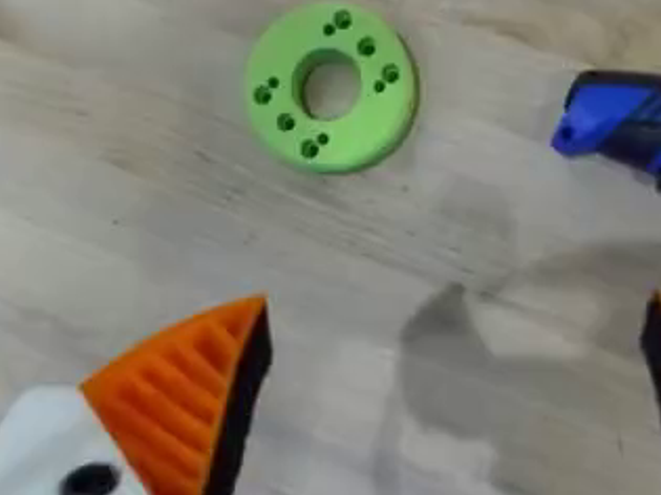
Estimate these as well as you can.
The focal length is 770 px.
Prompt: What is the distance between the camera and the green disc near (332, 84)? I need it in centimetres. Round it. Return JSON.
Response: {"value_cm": 42}

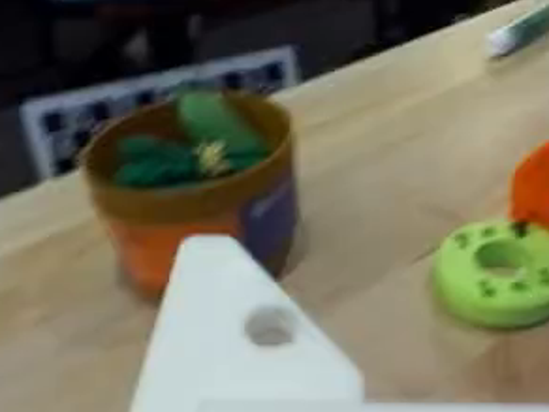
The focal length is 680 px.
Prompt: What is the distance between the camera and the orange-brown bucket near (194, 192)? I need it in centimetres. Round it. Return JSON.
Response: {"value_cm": 41}

